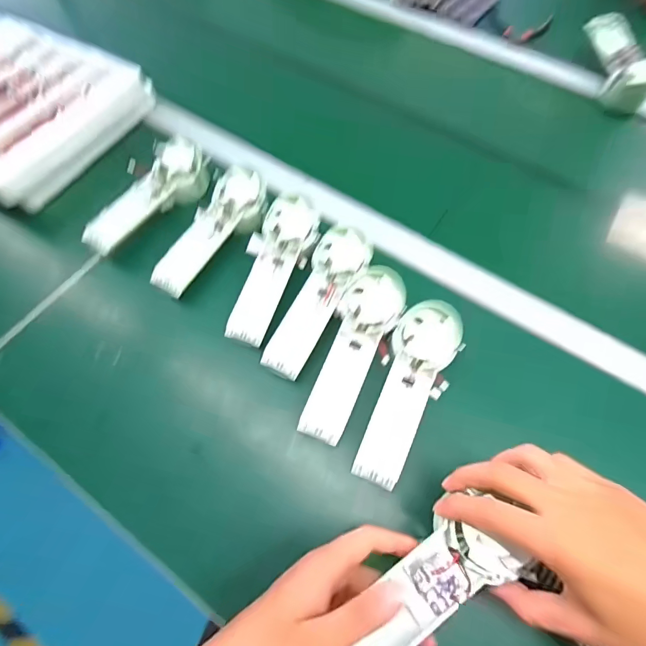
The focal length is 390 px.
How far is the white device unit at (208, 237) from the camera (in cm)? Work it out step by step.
Opposite edges: (257, 173), (170, 295)
Actual size ≈ 17.6 cm
Size in pixels = √((257 − 170)² + (295 − 173)²) = 150 px
Distance from the camera = focal length × actual size ÷ size in pixels = 390 × 17.6 ÷ 150 = 45.8 cm
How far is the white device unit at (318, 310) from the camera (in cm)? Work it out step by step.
Opposite edges: (358, 231), (270, 369)
Actual size ≈ 17.5 cm
Size in pixels = √((358 − 270)² + (369 − 231)²) = 164 px
Distance from the camera = focal length × actual size ÷ size in pixels = 390 × 17.5 ÷ 164 = 41.6 cm
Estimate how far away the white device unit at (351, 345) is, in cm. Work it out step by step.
Opposite edges: (389, 268), (307, 435)
Actual size ≈ 18.9 cm
Size in pixels = √((389 − 307)² + (435 − 268)²) = 186 px
Distance from the camera = focal length × actual size ÷ size in pixels = 390 × 18.9 ÷ 186 = 39.6 cm
